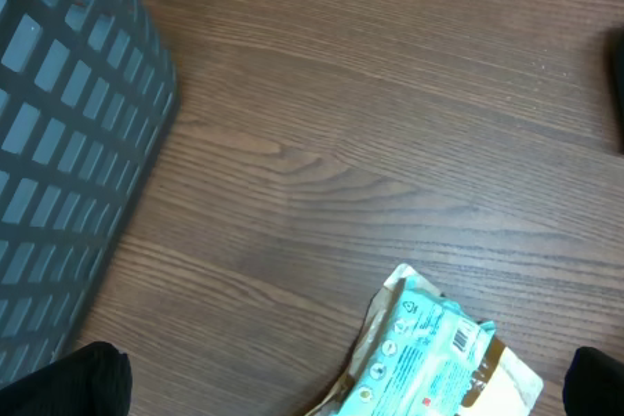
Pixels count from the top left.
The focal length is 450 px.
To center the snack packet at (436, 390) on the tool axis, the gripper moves 0.073m to the right and 0.193m down.
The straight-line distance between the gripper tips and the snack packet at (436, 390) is 0.267m.
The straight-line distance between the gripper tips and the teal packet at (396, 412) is 0.264m.
